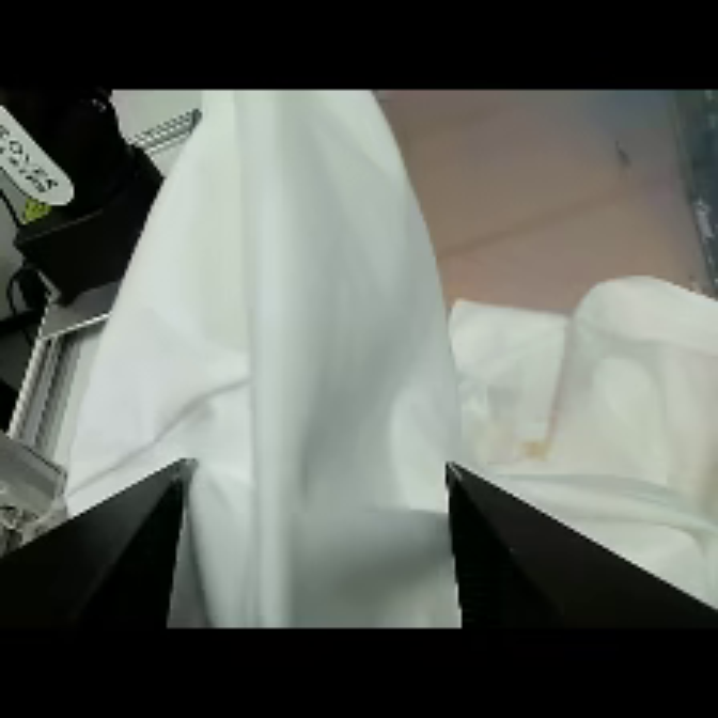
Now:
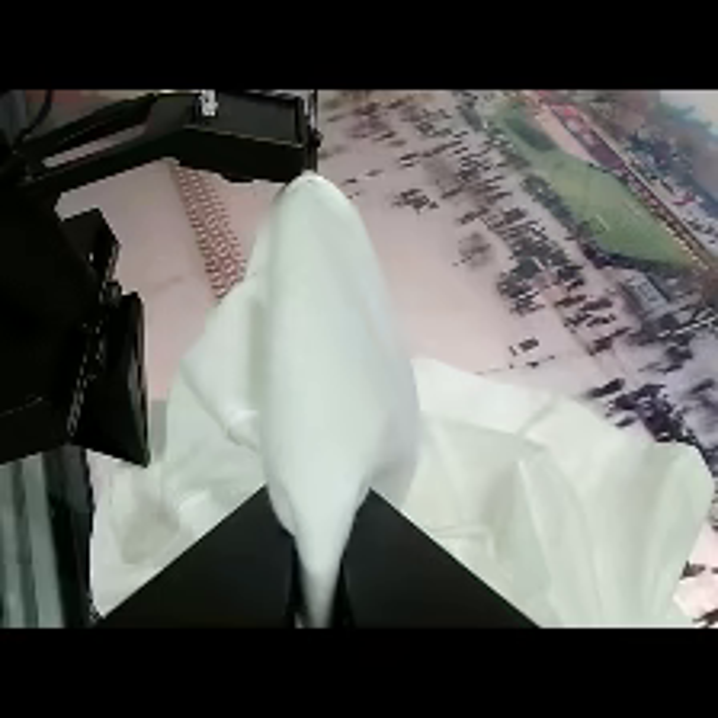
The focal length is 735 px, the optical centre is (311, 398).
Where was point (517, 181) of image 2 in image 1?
out of view
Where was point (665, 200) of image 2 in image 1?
out of view
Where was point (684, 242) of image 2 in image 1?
out of view
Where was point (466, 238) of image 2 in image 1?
out of view
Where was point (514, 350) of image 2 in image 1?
out of view
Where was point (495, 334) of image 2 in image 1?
out of view
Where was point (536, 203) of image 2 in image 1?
out of view
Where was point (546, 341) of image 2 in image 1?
out of view
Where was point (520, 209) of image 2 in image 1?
out of view
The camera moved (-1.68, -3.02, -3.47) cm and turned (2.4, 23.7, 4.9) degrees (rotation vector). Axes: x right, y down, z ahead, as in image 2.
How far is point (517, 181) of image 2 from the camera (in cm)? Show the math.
In image 1: out of view, so can't triangulate
Estimated depth ~ 61.3 cm
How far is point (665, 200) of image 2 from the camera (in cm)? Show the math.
In image 1: out of view, so can't triangulate
Estimated depth ~ 56.9 cm
